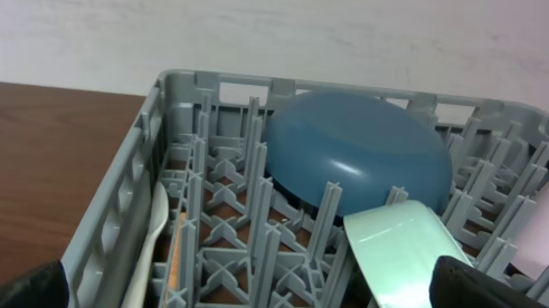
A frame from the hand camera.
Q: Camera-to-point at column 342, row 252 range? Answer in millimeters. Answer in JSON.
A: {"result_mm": 248}
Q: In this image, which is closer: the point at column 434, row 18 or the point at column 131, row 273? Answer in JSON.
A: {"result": "point at column 131, row 273"}
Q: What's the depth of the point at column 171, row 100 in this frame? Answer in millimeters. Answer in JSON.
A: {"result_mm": 429}
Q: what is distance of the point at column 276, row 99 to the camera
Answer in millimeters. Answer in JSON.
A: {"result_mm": 460}
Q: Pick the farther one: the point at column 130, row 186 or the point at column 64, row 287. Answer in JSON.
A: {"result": "point at column 130, row 186"}
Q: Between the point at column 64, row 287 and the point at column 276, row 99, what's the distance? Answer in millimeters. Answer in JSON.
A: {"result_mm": 388}
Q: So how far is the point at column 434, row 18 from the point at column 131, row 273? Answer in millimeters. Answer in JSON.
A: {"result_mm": 548}
